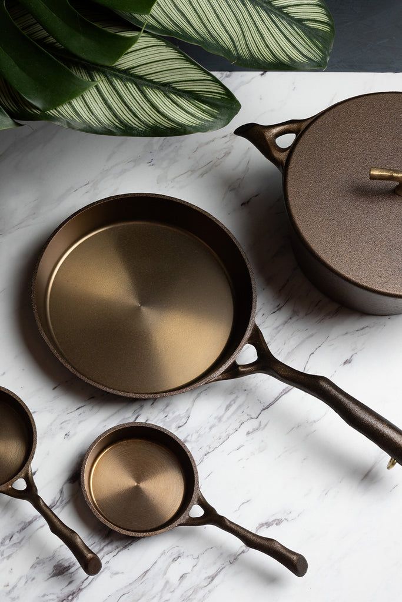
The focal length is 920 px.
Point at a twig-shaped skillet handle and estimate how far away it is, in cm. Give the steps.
Pixel: (251, 538)
Edges: (198, 502), (306, 568)
Size in pixels = sqrt((306 - 198)**2 + (568 - 502)**2) = 127 px
Physical size ~ 12.5 cm
Distance = focal length * physical size / size in pixels = 920 * 12.5 / 127 = 90.6 cm
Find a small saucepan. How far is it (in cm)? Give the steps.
Pixel: (157, 489)
Edges: (86, 452), (305, 568)
Size in pixels = sqrt((305 - 86)**2 + (568 - 452)**2) = 248 px
Physical size ~ 25.6 cm
Distance = focal length * physical size / size in pixels = 920 * 25.6 / 248 = 95.0 cm
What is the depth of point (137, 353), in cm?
98.6
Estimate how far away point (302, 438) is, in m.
0.99
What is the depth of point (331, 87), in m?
1.11
